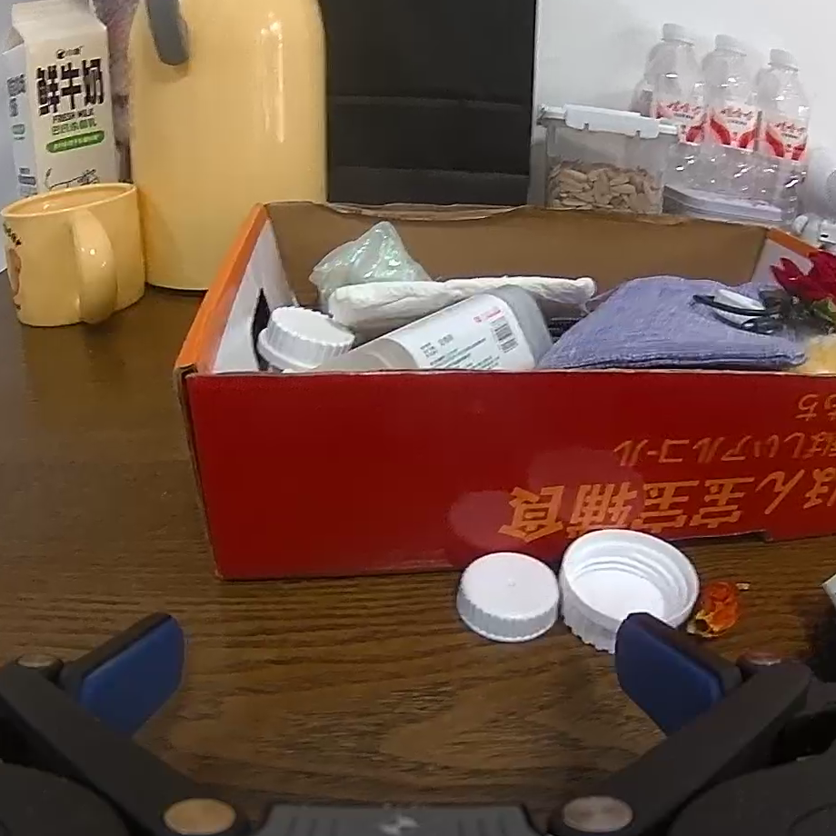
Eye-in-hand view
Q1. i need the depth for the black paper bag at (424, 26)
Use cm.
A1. Approximately 47.6 cm.

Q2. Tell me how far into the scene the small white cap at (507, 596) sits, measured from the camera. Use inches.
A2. That's 7.4 in.

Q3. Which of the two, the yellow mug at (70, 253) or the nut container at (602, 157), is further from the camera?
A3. The nut container is more distant.

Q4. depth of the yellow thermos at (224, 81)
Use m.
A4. 0.369 m, roughly.

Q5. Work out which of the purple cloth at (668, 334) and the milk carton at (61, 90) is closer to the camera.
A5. The purple cloth, I think.

